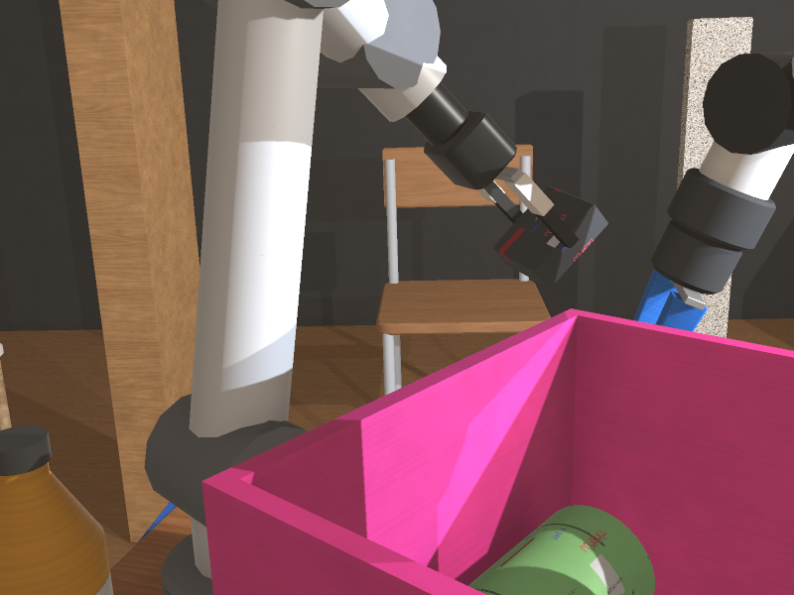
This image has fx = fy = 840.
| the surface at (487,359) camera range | 47.5 centimeters |
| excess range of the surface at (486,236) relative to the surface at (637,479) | 290.5 centimeters |
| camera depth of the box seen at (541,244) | 79.1 centimeters |
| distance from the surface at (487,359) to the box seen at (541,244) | 33.8 centimeters |
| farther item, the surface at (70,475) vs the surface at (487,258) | the surface at (487,258) |
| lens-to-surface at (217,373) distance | 55.7 centimeters |
